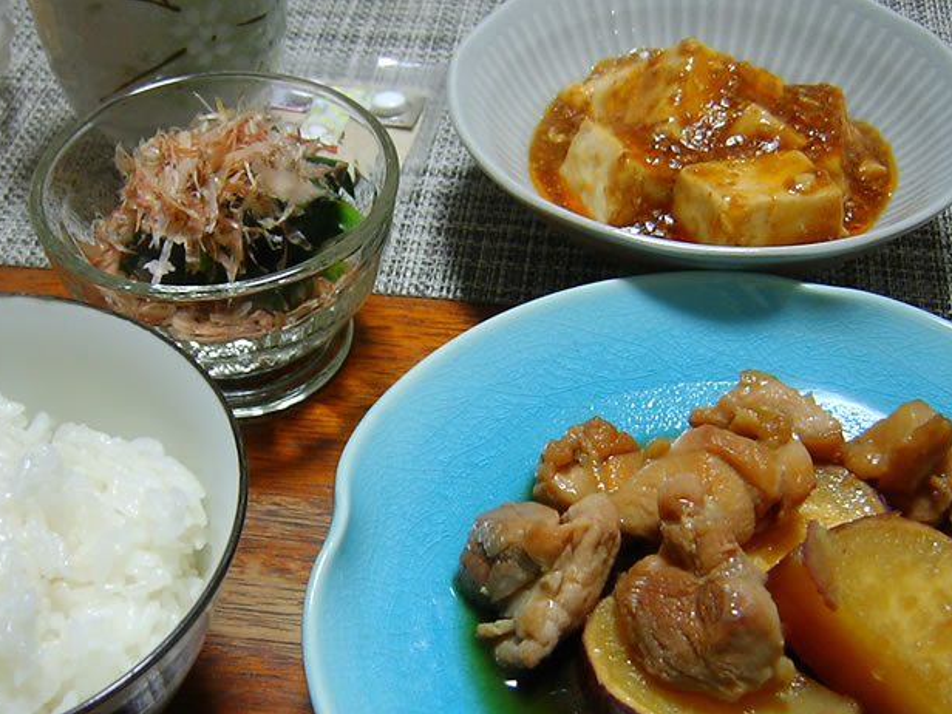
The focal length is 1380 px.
the glass bowl at (237, 314) aperture needed ... 90mm
the mapo tofu depth from viewpoint ... 401mm
the mapo tofu long side ... 105mm
the white ceramic bowl at (750, 33) z-depth ... 448mm
camera-to-braised chicken piece at (700, 601) distance ... 288mm
